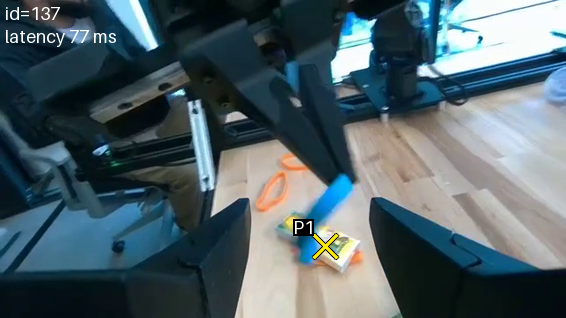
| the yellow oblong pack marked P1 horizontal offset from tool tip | 3 cm right |
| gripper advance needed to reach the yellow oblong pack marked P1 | 16 cm |
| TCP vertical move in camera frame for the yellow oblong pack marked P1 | down |
